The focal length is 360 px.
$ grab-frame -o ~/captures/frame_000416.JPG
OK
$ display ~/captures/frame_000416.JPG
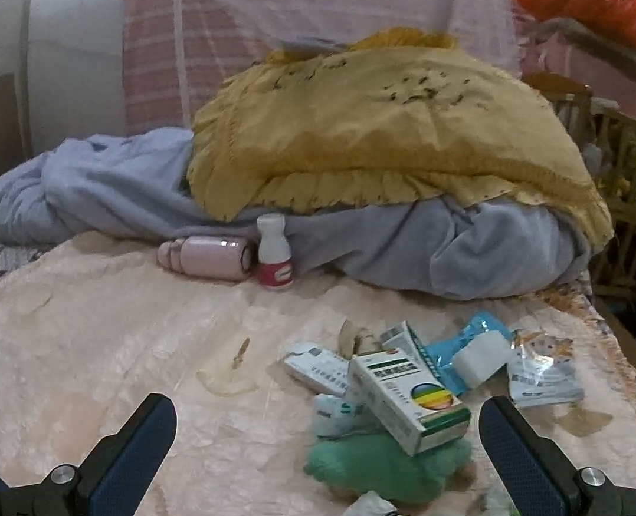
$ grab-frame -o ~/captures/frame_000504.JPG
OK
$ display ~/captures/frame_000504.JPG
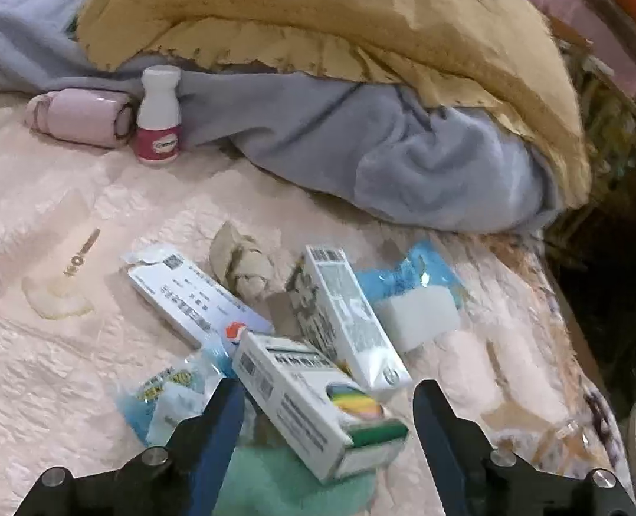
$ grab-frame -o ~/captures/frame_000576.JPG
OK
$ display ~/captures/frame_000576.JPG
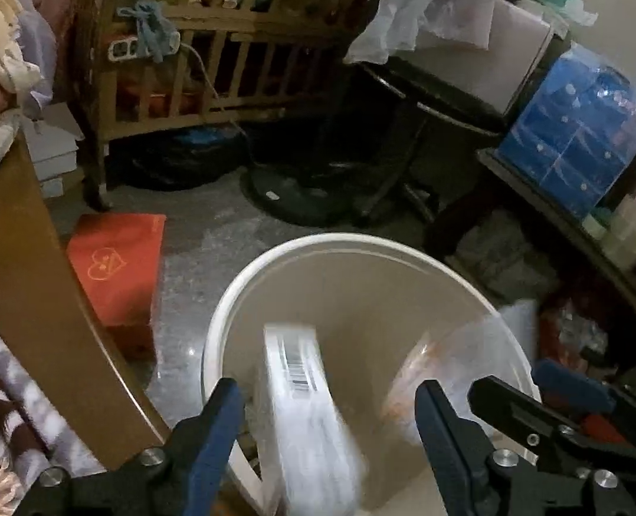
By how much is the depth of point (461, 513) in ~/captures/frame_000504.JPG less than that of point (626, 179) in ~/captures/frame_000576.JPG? 21.8 in
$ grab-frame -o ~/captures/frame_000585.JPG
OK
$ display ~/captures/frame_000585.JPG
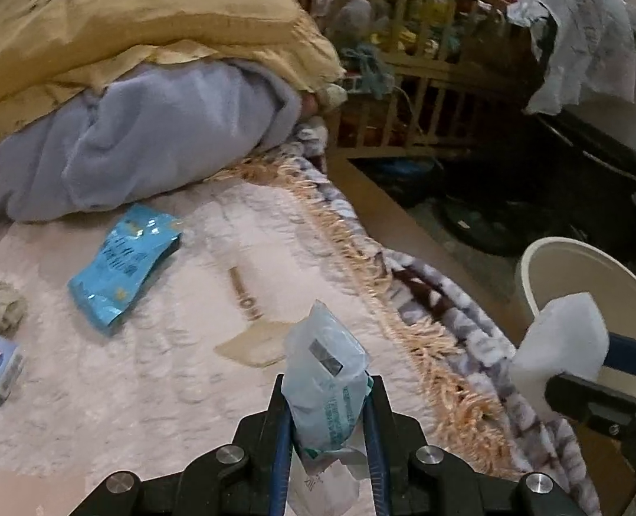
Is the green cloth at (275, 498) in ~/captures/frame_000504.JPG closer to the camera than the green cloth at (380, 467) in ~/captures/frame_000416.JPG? Yes
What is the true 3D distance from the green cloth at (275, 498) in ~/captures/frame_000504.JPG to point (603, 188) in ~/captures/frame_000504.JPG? 49.9 in
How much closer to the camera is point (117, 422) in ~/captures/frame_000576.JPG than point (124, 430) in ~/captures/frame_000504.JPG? 1.1 in
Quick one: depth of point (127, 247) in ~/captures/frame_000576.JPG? 26.8 in
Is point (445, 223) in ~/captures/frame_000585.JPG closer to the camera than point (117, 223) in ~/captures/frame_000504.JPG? No
